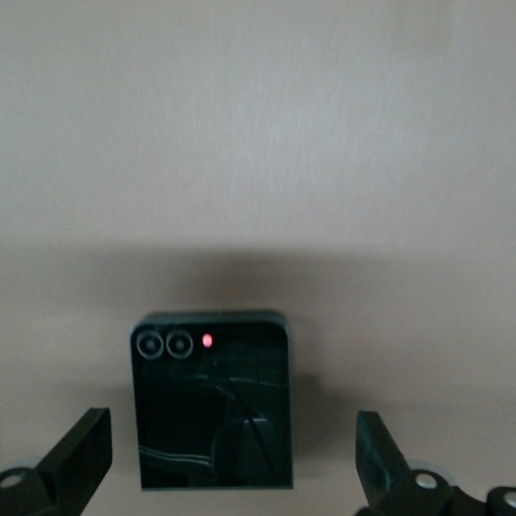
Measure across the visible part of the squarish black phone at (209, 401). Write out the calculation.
Real size ≈ 6.9 cm
Edges: (135, 403), (290, 399)
Size in pixels = √((290 − 135)² + (403 − 399)²) = 155 px
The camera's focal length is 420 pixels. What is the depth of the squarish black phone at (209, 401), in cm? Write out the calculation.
Depth = focal length × real size / size in pixels = 420 × 6.9 / 155 = 18.7 cm
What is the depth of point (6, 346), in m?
0.204
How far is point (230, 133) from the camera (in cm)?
18.7
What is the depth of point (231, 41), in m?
0.181
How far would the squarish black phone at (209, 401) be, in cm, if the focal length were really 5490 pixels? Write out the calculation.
Depth = focal length × real size / size in pixels = 5490 × 6.9 / 155 = 244.4 cm
